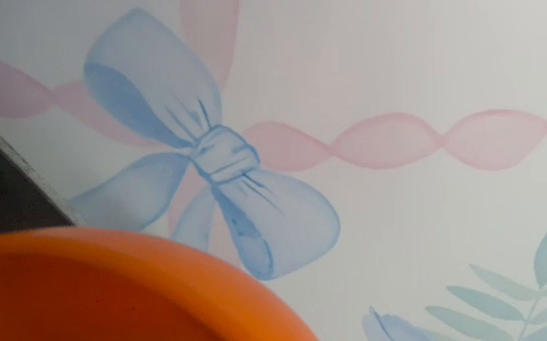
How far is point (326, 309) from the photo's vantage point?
0.259 metres

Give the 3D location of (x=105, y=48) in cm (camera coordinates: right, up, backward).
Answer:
(-7.3, 5.1, -23.3)

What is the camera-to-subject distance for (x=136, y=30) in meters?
0.228

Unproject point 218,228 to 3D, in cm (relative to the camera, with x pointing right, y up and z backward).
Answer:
(-2.7, -3.1, -25.4)

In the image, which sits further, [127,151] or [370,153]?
[127,151]

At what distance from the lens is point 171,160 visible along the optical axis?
246mm

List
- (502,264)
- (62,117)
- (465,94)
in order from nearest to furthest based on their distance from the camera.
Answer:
(465,94) → (502,264) → (62,117)

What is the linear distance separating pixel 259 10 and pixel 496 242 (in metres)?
0.165

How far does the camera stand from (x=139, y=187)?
10.01 inches

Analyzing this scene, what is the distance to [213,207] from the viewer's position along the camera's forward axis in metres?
0.250

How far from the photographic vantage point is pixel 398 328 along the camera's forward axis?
255mm

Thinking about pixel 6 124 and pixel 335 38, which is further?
pixel 6 124

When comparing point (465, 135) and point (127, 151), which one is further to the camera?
point (127, 151)

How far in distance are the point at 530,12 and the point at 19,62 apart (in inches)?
9.32

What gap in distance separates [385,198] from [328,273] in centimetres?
5.5

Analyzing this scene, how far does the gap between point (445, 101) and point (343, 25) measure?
59 mm

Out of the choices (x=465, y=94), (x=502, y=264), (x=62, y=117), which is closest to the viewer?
(x=465, y=94)

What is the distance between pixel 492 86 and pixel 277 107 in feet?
0.346

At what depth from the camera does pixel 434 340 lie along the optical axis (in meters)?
0.253

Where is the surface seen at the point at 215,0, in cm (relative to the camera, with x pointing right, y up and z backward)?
(-2.3, 6.9, -21.6)

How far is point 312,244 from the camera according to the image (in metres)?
0.247

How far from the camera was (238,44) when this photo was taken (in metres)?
0.220
